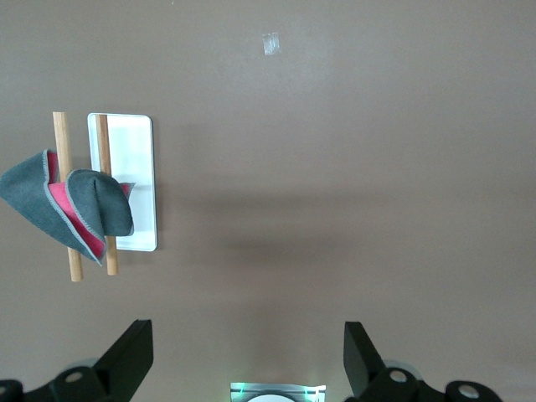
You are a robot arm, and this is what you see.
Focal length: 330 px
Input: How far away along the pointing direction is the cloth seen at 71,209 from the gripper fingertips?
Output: Something like 26.1 cm.
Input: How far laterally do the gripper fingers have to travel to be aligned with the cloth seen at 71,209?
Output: Approximately 25.1 cm left.
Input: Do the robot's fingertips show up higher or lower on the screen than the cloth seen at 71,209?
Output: In the photo, the robot's fingertips appear lower than the cloth seen at 71,209.
